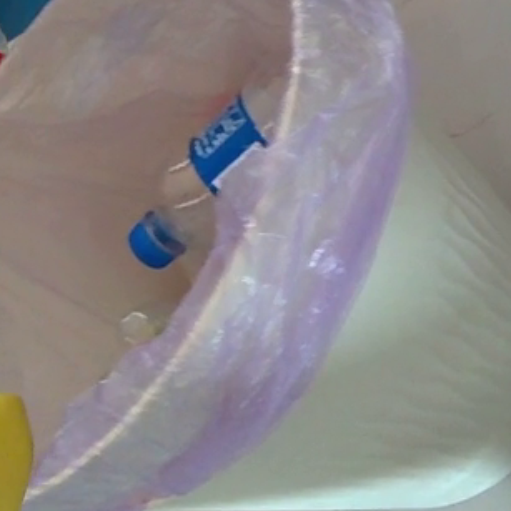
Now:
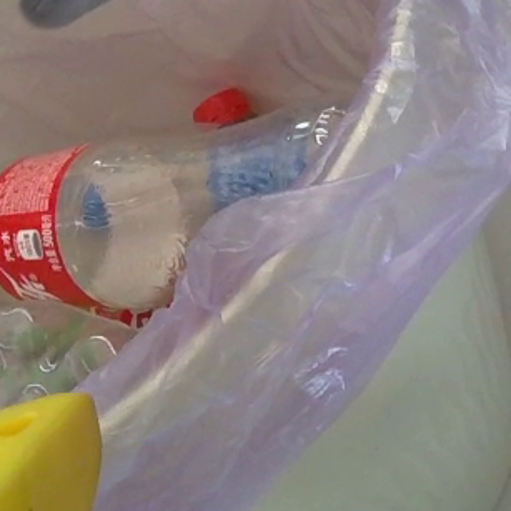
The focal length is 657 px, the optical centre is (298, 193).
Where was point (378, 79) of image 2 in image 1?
[294, 66]
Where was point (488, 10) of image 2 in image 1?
out of view
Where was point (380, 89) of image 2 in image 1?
[296, 72]
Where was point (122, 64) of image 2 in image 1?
[141, 120]
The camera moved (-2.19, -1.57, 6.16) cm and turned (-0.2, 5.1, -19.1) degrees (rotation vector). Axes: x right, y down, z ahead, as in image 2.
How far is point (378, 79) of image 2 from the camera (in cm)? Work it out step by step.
Same point in image 1: (294, 66)
Lens distortion: small
With the camera's turn undone = (294, 66) rotated by (0.2, -5.1, 19.1) degrees = (279, 59)
Disparity in x = 279 − 378 = -99 px
Pixels from centre = 279 − 298 = -19 px
Depth = (focal length × move right − pixels from centre × move ahead) / disparity = (657 × (-2.19) − (-19) × 6.16) / (-99) = (-1438.83 − (-117.04)) / (-99) = -1321.79 / (-99) = 13.4 cm
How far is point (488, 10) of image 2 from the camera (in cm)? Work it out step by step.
Same point in image 1: out of view, so can't triangulate
Depth by eye ≈ 14.1 cm
